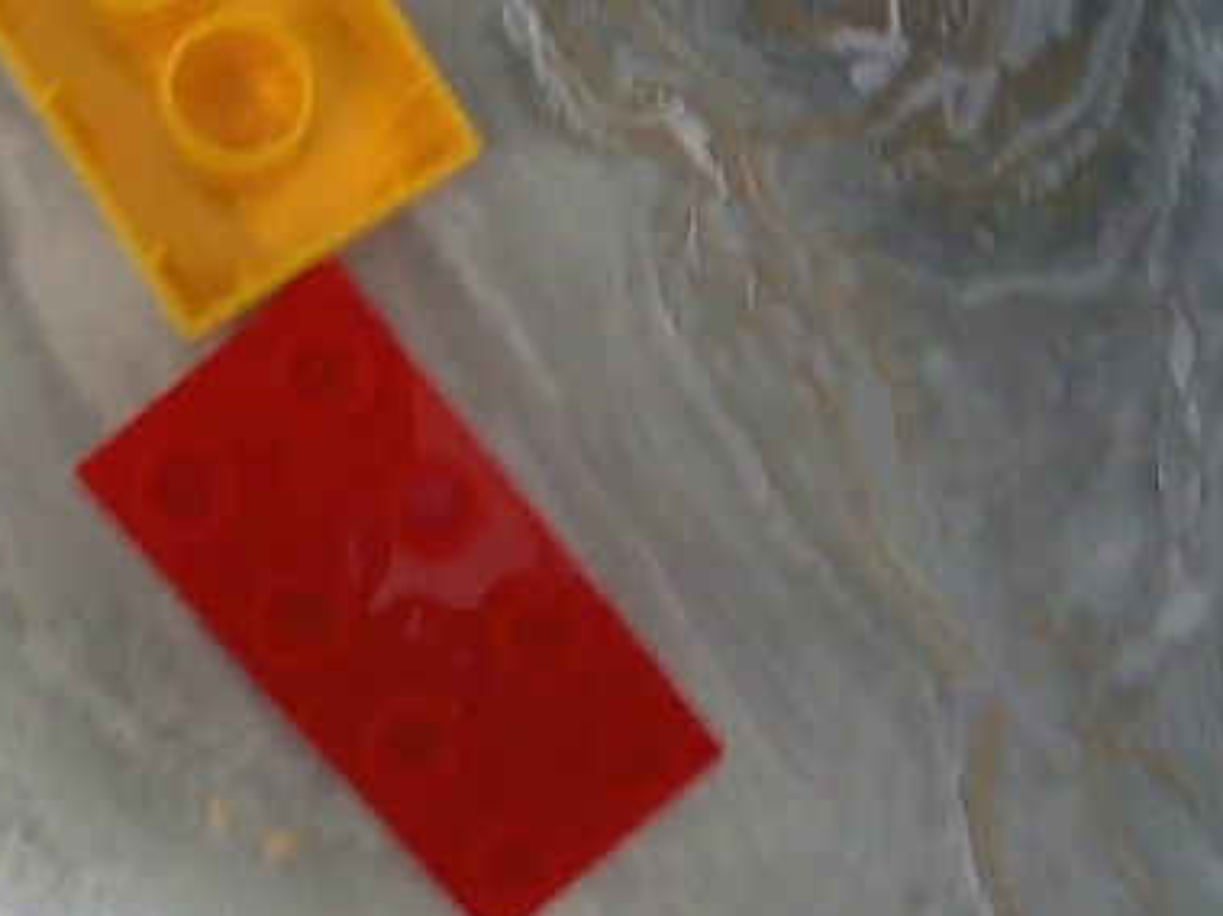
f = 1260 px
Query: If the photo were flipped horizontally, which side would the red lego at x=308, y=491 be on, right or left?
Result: right
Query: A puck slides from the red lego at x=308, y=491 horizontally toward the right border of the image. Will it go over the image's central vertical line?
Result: yes
